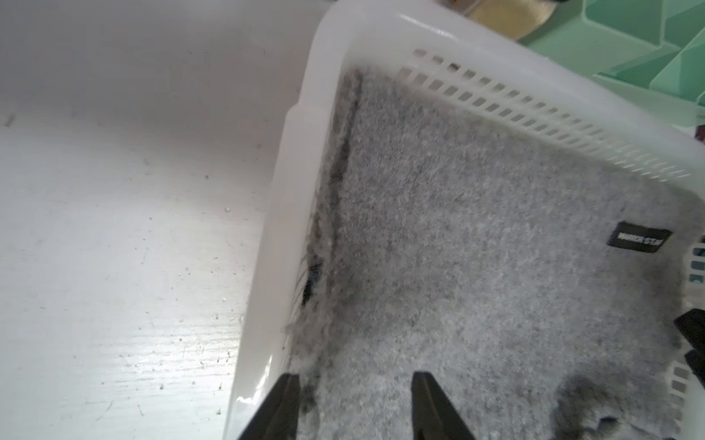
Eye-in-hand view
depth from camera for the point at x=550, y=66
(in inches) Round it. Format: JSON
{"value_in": 6}
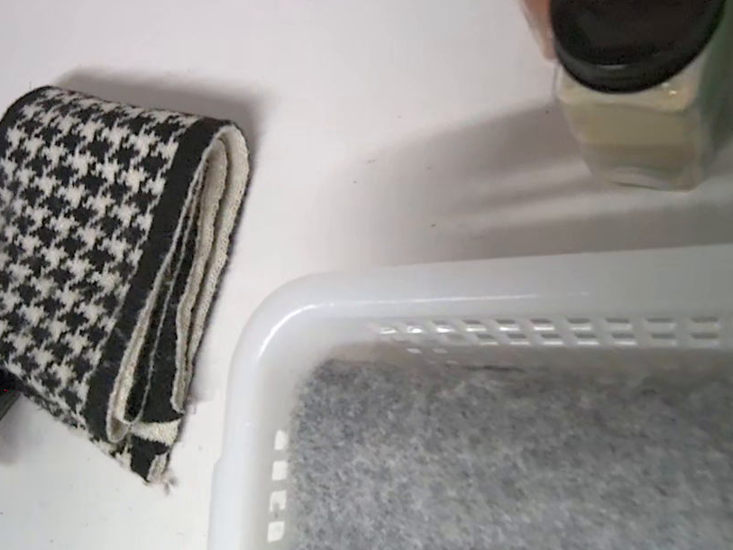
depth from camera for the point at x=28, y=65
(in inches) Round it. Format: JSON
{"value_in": 19}
